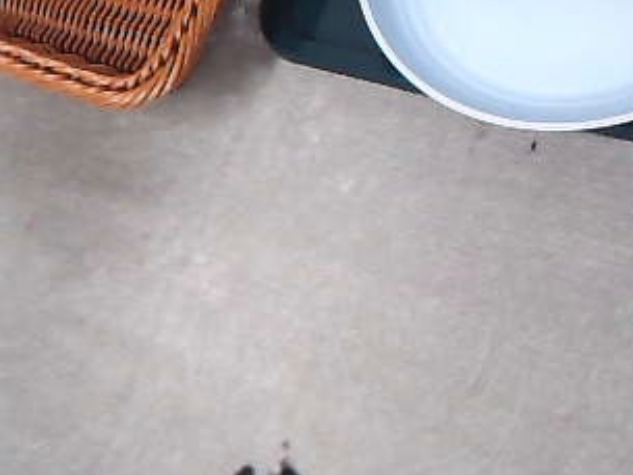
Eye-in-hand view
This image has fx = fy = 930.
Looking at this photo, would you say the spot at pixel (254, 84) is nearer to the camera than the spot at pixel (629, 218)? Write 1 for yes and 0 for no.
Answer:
0
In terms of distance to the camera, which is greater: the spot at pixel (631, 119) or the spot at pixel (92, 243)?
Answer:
The spot at pixel (92, 243).
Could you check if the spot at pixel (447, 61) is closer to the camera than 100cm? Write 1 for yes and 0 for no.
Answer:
1
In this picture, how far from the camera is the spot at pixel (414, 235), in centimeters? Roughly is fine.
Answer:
44cm.
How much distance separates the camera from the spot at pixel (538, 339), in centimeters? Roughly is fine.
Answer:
41cm.
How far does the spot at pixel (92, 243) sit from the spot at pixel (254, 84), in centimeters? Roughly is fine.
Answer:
12cm.
